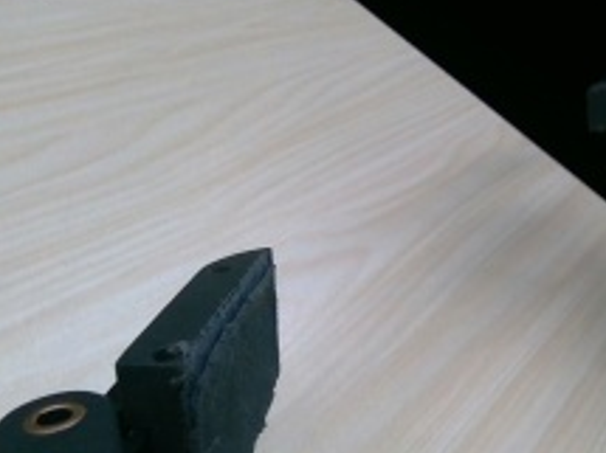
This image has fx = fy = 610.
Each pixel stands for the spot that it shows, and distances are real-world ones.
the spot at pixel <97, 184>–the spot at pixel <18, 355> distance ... 9.7 cm
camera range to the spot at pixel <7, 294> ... 26.1 cm
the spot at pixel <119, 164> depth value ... 32.6 cm
